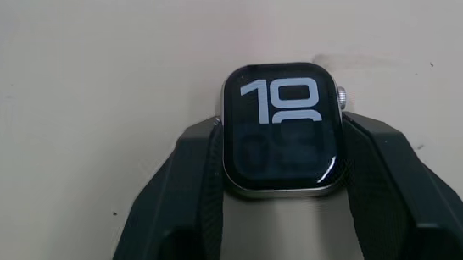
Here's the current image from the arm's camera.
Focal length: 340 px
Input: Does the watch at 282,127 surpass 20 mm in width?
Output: Yes
